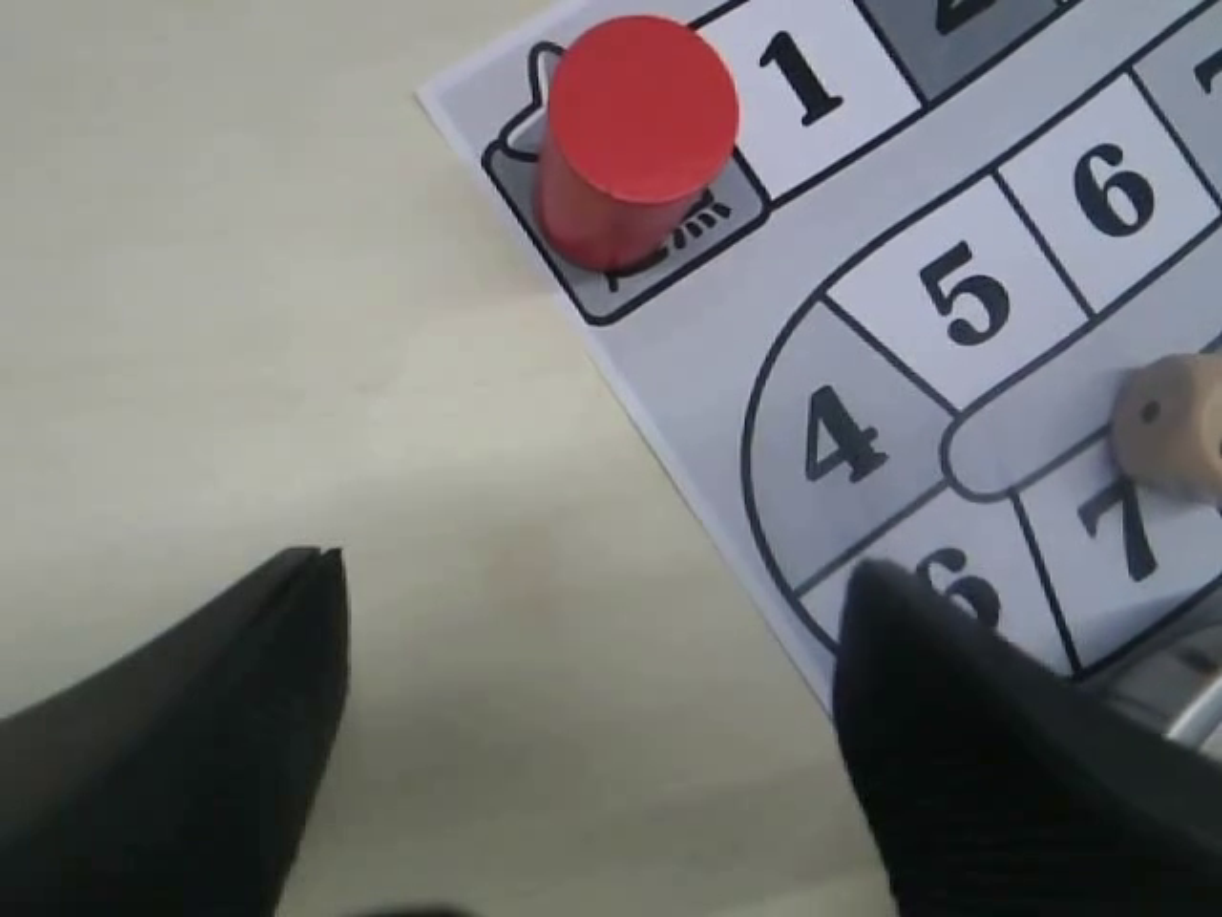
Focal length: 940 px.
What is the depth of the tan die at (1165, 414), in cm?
21.6
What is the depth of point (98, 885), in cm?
6.4
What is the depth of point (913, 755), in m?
0.098
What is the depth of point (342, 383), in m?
0.205
